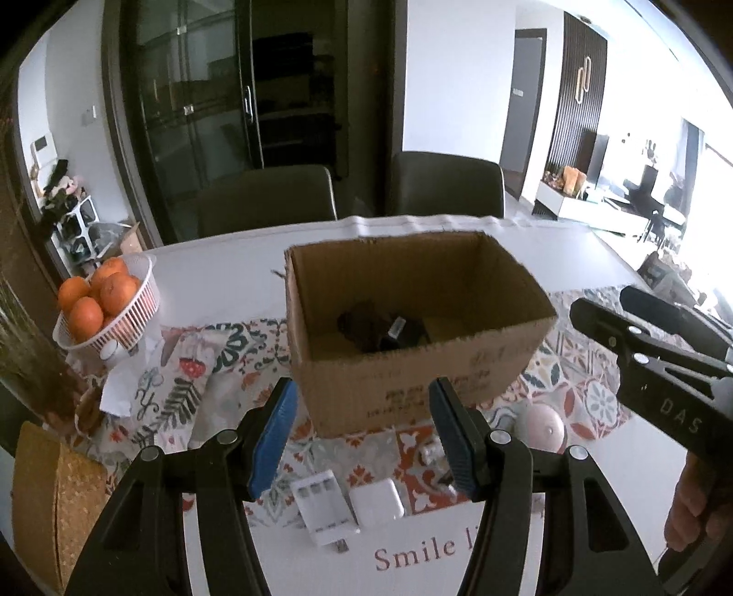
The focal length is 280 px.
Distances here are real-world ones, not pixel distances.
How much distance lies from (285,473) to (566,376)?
399 millimetres

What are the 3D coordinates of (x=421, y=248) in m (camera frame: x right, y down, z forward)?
(0.065, -0.070, 0.305)

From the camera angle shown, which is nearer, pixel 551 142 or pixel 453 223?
pixel 453 223

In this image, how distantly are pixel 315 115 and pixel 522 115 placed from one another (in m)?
2.566

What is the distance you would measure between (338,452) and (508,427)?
20.4cm

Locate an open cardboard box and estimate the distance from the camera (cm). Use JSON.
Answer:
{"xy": [412, 381], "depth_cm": 21.8}

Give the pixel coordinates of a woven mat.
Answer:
[55,495]

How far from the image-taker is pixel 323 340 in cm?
36.8

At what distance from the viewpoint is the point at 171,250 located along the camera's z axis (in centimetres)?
56.9

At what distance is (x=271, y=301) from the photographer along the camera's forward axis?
440 millimetres

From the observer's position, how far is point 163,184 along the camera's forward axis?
48.27 inches

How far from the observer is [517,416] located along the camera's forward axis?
0.928 feet

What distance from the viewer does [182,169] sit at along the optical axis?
120.4 centimetres

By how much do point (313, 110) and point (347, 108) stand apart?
190 millimetres

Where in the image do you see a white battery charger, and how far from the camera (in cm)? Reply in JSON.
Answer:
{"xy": [325, 509], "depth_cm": 22.6}

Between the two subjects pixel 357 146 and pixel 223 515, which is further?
pixel 357 146

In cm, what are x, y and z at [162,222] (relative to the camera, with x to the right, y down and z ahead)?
(-125.6, -55.9, 137.5)

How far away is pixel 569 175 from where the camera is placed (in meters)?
1.853

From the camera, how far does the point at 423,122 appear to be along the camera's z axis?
1.151m

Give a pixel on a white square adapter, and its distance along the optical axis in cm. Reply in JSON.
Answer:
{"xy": [376, 502], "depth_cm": 21.6}
